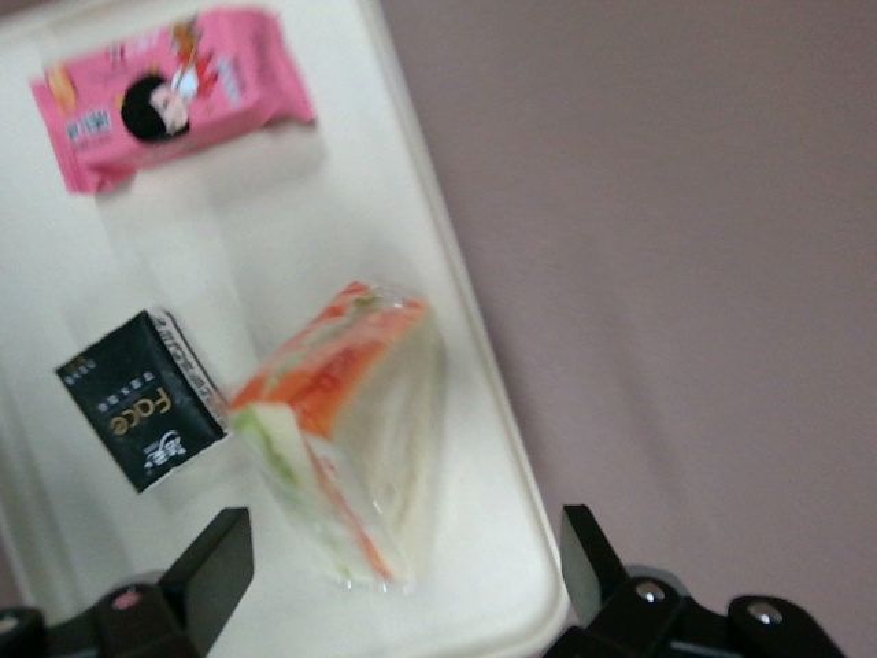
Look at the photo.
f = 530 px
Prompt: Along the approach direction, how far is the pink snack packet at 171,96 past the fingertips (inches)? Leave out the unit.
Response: 3.9

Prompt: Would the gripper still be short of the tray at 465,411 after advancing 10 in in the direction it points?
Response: No

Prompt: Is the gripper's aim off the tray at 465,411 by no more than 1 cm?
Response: No

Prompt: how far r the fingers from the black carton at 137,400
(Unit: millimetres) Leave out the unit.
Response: 165

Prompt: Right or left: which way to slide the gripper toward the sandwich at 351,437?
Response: left

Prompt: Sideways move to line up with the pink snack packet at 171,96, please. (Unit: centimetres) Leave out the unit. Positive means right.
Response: -11.3

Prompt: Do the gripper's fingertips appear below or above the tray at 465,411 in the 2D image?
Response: Below

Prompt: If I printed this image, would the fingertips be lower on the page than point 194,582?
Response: No

